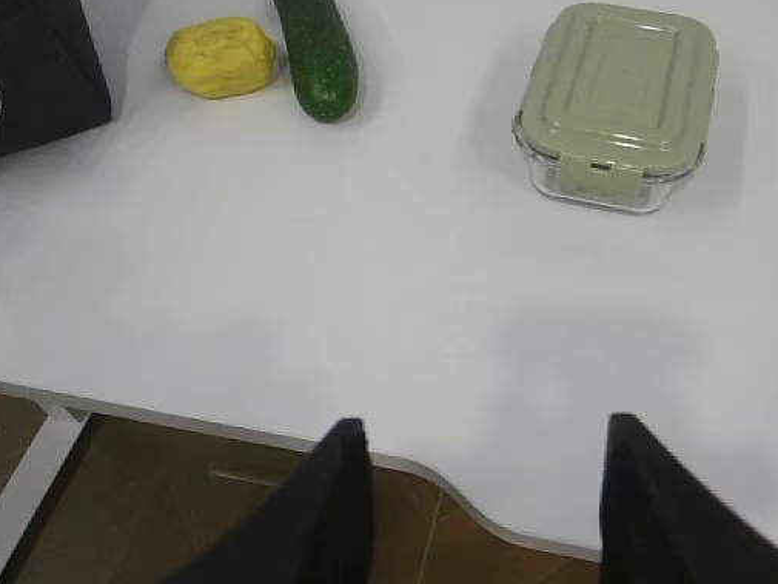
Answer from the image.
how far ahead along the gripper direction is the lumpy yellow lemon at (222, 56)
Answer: 41.1 centimetres
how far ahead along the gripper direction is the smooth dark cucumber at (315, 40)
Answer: 42.0 centimetres
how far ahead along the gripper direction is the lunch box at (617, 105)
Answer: 32.9 centimetres
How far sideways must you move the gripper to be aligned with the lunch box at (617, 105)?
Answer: right 8.1 centimetres
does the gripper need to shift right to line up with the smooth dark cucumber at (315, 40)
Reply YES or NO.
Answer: NO
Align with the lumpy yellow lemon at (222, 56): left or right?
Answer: left
